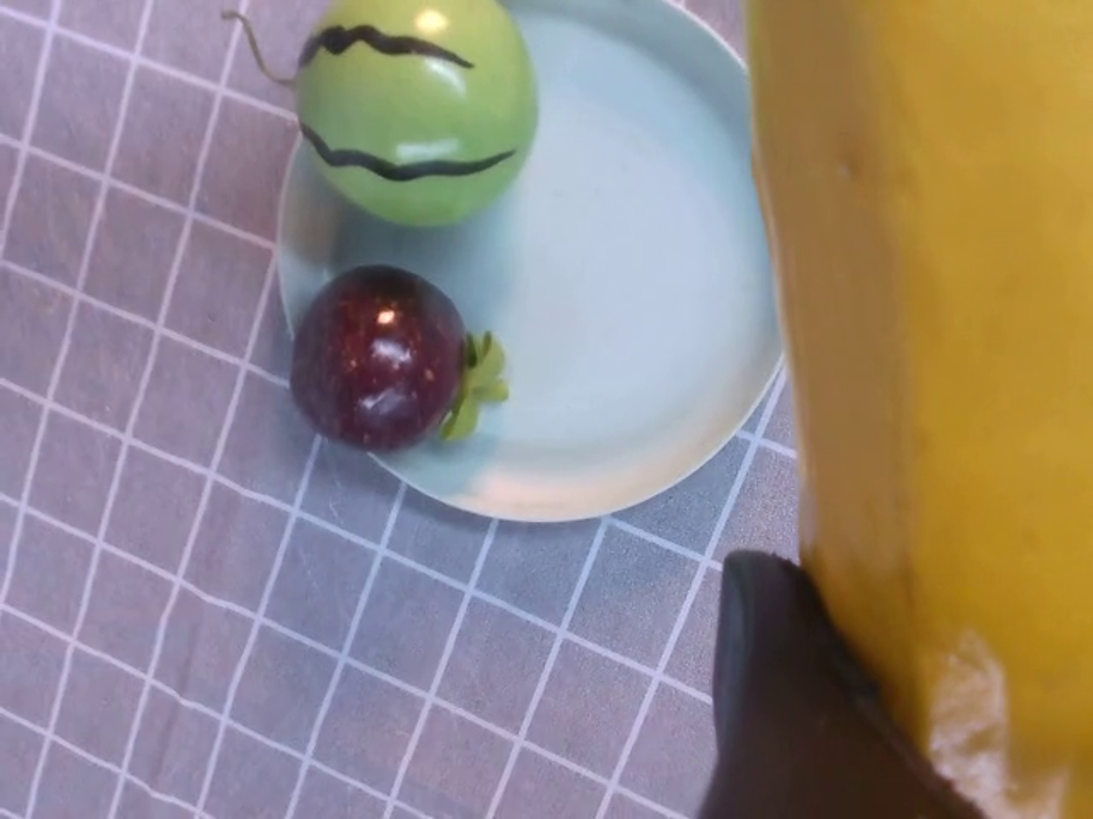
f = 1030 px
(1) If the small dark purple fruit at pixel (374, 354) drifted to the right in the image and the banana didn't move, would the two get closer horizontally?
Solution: Yes
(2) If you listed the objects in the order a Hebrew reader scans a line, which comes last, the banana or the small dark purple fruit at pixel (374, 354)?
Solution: The small dark purple fruit
